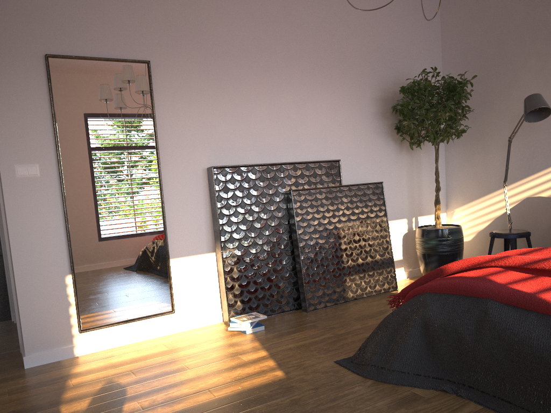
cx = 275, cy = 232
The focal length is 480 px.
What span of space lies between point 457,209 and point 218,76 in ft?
9.46

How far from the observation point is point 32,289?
3.12m

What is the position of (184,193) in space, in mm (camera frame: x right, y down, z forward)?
(-692, -299, 3615)

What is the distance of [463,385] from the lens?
92.3 inches

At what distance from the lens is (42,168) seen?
3106mm

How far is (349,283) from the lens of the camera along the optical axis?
4.16 meters

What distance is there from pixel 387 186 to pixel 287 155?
1.20 metres

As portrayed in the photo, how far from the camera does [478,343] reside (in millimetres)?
2209

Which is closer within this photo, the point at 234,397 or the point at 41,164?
the point at 234,397

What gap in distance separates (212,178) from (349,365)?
1.73 m

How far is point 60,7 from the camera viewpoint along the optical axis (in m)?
3.11

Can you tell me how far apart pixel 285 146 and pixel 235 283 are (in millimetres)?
1246

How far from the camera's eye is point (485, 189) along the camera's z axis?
15.5ft

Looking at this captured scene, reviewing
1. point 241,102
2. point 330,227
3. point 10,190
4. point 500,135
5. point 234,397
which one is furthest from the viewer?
point 500,135

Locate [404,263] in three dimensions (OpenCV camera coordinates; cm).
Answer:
(132, 31, 487)

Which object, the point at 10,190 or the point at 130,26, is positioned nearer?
the point at 10,190

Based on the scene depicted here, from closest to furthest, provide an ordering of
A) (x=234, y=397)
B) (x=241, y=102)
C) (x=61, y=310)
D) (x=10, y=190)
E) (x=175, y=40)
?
1. (x=234, y=397)
2. (x=10, y=190)
3. (x=61, y=310)
4. (x=175, y=40)
5. (x=241, y=102)

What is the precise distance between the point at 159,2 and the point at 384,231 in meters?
2.66

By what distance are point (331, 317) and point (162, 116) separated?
1995 millimetres

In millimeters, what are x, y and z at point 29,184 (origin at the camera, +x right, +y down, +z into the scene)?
(-1586, -313, 3076)

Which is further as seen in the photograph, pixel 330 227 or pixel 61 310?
pixel 330 227

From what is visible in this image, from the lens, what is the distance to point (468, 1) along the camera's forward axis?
463cm

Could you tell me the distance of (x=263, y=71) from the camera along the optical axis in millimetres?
3902
